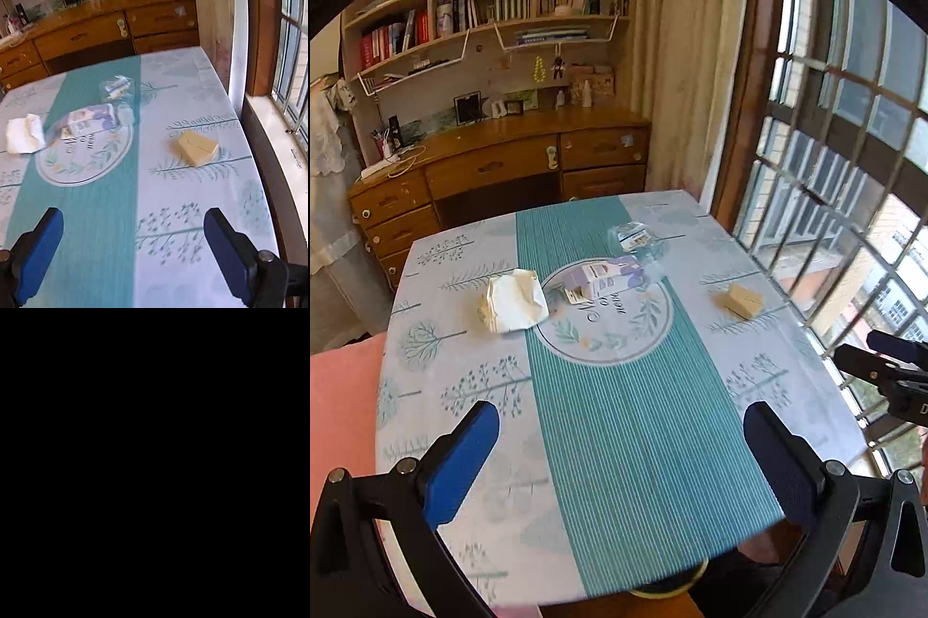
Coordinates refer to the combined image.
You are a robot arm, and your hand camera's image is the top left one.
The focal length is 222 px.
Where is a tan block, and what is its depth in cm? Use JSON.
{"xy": [197, 148], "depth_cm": 31.6}
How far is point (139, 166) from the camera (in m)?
0.349
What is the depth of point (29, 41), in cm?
94.4
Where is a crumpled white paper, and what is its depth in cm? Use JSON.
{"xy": [23, 133], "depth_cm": 40.6}
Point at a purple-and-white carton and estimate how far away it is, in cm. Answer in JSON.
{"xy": [89, 120], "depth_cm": 40.2}
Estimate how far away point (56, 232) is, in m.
0.104
